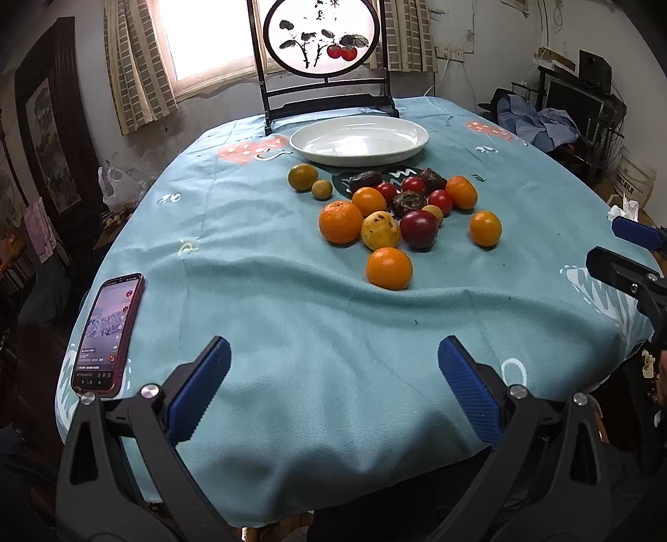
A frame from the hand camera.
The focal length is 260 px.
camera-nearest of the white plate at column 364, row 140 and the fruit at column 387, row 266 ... The fruit.
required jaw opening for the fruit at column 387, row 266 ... 3.9 centimeters.
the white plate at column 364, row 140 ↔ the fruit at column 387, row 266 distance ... 36.3 centimeters.
